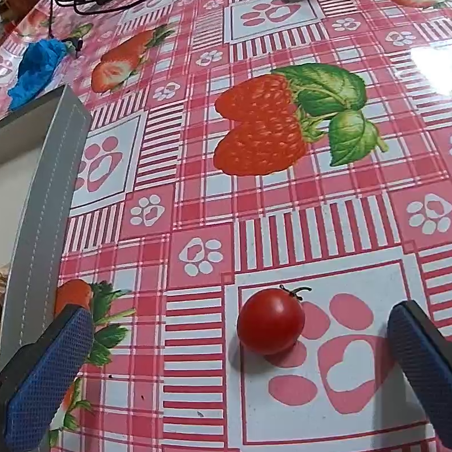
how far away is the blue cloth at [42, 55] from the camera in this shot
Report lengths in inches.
12.4
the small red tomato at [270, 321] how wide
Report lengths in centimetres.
2.2
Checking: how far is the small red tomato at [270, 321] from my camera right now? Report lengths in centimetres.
10.7
